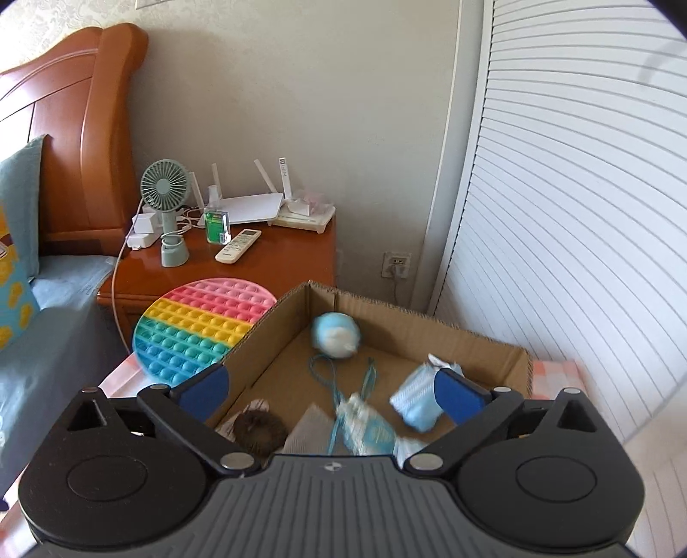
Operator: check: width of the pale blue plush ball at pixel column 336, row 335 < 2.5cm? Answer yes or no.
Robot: no
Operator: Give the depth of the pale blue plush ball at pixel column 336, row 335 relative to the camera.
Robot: approximately 32.5cm
